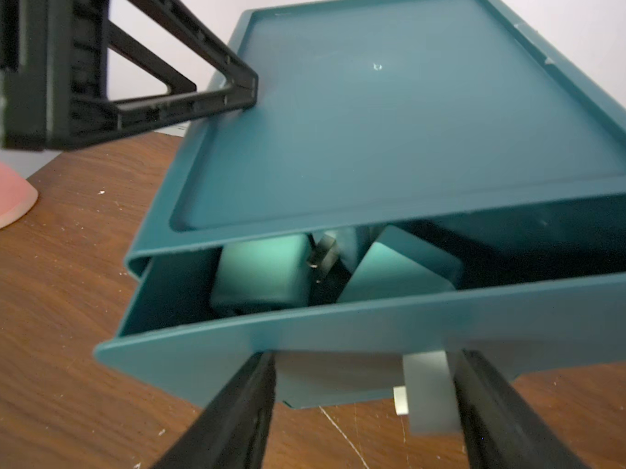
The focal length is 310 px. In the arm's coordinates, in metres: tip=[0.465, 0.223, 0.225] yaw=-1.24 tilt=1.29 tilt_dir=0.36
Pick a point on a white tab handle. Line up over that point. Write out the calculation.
White tab handle: at (426, 390)
Spot straight below the gripper: (350, 370)
Error right in the image ≈ 0.023 m
Error up in the image ≈ -0.004 m
Image right, in the arm's axes = (cos(yaw), sin(yaw)) = (cos(-1.24), sin(-1.24)) = (0.325, -0.946)
Image up, in the arm's axes = (-sin(yaw), cos(yaw)) = (0.946, 0.325)
Move = error right · image right + error up · image up = 0.023 · (0.325, -0.946) + (-0.004) · (0.946, 0.325) = (0.004, -0.023) m
Goal = tip + move = (0.465, 0.223) + (0.004, -0.023) = (0.469, 0.200) m
Distance to move = √(0.004² + (-0.023)²) = 0.023 m
Lined up to begin with (within 0.02 m)? 0.023 ≥ 0.02, so no
